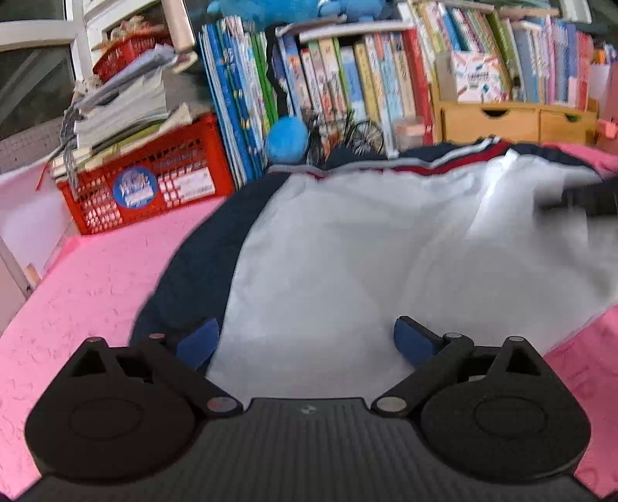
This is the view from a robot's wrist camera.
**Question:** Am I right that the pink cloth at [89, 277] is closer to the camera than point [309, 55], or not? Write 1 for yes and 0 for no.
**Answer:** 1

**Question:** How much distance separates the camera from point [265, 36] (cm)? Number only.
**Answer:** 36.1

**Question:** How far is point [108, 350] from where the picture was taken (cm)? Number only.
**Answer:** 7.7

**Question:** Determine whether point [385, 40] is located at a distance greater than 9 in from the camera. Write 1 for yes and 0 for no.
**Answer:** 1

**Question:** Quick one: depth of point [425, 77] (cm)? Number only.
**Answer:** 39.2

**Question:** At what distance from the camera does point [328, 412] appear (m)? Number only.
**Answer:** 0.059

